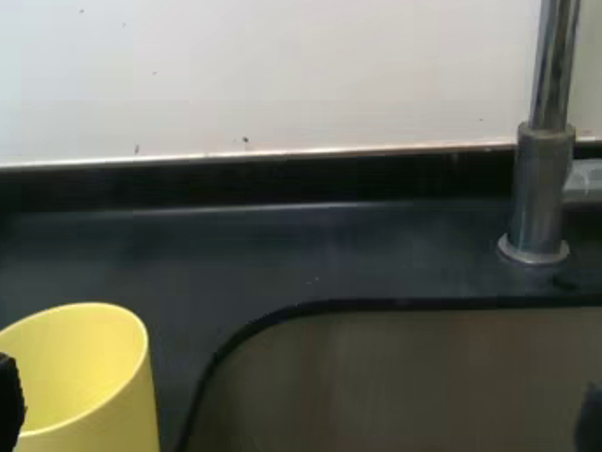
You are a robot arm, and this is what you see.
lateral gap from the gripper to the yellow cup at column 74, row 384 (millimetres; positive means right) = -107
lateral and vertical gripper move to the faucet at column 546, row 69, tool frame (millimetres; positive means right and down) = [157, 27]
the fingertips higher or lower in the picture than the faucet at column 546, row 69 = lower
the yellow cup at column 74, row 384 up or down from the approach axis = down
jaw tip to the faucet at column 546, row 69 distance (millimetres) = 342
